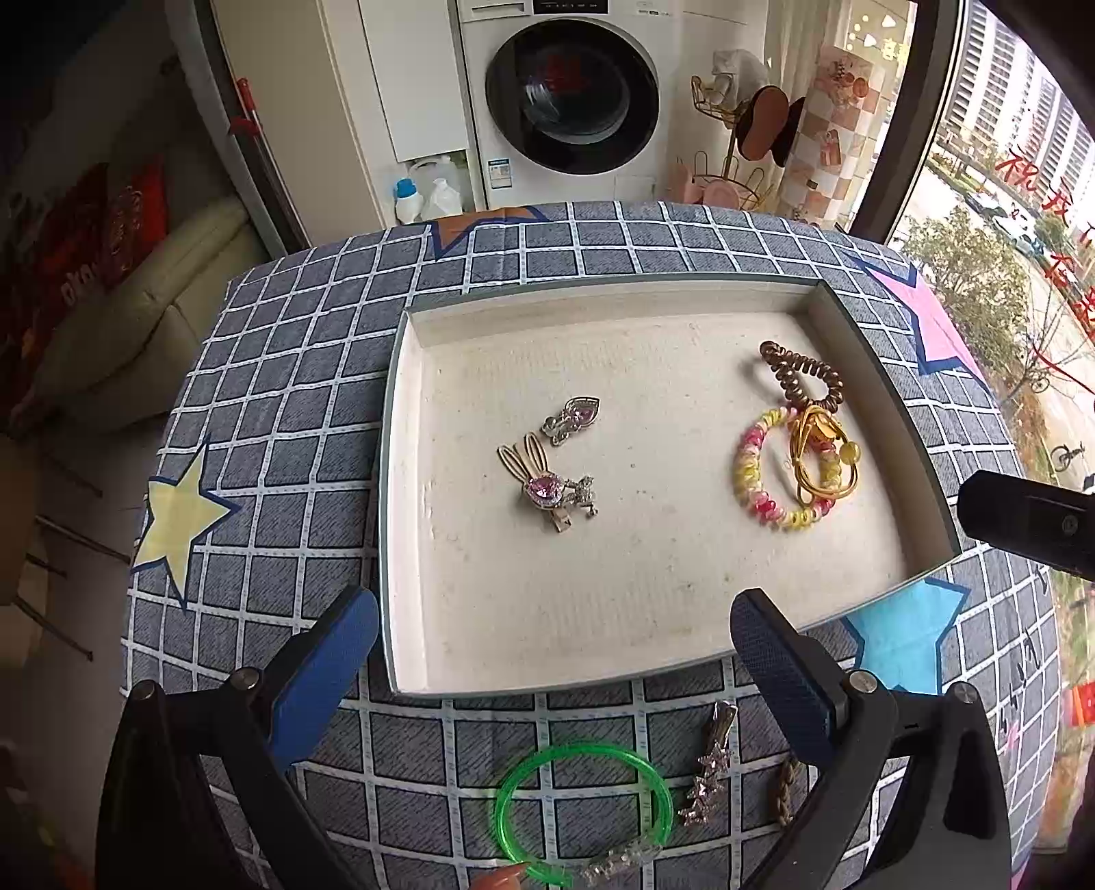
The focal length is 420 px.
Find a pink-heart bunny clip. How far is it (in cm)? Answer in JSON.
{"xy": [548, 488], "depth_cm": 19.7}
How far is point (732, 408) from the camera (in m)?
0.23
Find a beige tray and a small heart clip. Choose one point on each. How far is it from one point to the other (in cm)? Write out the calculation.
Beige tray: at (404, 480), depth ≈ 20.4 cm
Small heart clip: at (572, 420), depth ≈ 21.6 cm
Offset in the image plane ≈ 9.0 cm
Depth offset = 21.6 − 20.4 = 1.2 cm
Total distance = √(offset in the image plane² + depth offset²) = √(9.0² + 1.2²) = 9.1 cm
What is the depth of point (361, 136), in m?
0.72
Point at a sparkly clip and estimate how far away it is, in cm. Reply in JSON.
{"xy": [709, 774], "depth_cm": 13.9}
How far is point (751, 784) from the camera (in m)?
0.14
